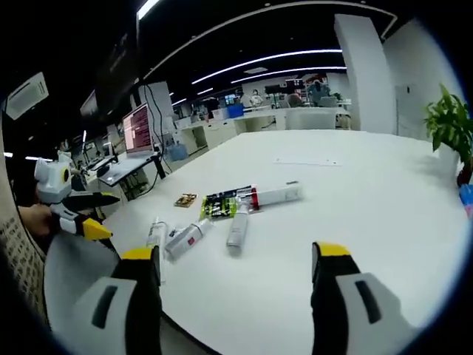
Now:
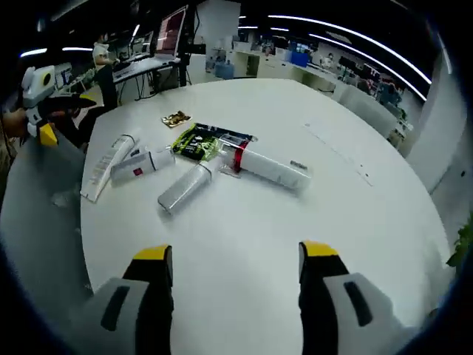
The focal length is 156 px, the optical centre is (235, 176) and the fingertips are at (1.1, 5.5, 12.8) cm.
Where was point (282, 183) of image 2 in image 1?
[289, 199]
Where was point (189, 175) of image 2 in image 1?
[237, 220]
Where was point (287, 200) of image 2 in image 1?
[298, 208]
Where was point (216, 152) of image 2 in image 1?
[238, 205]
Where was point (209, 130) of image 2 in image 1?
[219, 196]
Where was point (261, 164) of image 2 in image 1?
[271, 195]
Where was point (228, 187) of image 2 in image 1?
[260, 219]
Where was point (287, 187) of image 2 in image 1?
[293, 199]
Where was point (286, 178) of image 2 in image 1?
[290, 194]
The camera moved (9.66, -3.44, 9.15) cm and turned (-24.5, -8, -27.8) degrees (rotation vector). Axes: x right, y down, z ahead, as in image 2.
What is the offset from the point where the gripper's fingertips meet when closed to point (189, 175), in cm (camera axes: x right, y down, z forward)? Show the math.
Same point in image 1: (237, 220)
Lens distortion: small
Corrected for the turn = (237, 220) rotated by (24.5, 8, 27.8) degrees = (254, 156)
Parallax in x = 254 - 189 = 65 px
Pixels from centre = 254 - 235 = 19 px
Depth = (focal length * move right - pixels from centre * move ahead) / parallax = (156 * 9.66 - 19 * 9.15) / 65 = (1506.96 - 173.85) / 65 = 1333.11 / 65 = 20.5 cm
Right of the camera = (x - centre x) * depth / focal length = (189 - 235) * 20.5 / 156 = -6.0 cm
Down from the camera = (y - centre y) * depth / focal length = (175 - 176) * 20.5 / 156 = -0.1 cm
From the fingertips = (right, down, depth) - fingertips = (-6.0, -0.1, 20.5) - (1.1, 5.5, 12.8) = (-7.1, -5.6, 7.7) cm
If I closed now, would that point be between the fingertips? no
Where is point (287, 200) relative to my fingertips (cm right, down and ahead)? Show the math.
Same point in image 1: (298, 208)
Lens distortion: too large to triangulate
Estimated depth ≈ 23.6 cm
Right of the camera ≈ 8.3 cm
Down from the camera ≈ 3.7 cm
From the fingertips = (right, down, depth) - fingertips = (8.3, 3.7, 23.6) - (1.1, 5.5, 12.8) = (7.2, -1.8, 10.8) cm
If I closed now, would that point be between the fingertips? no
